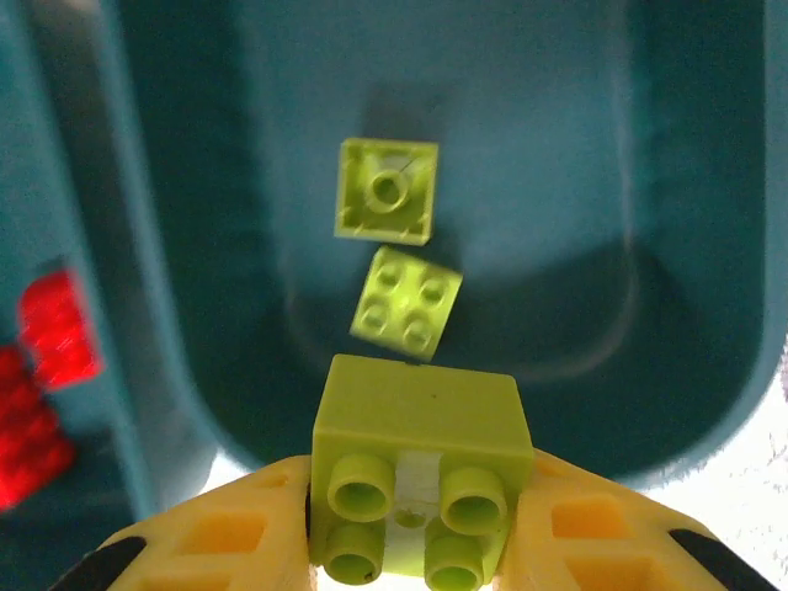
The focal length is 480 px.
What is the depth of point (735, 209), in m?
0.127
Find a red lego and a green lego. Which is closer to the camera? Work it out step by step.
Red lego: at (56, 333), depth ~ 19.4 cm
Green lego: at (422, 450), depth ~ 6.5 cm
Comparison: 6.5 < 19.4
Answer: green lego
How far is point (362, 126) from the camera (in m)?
0.181
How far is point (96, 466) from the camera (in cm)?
22.6
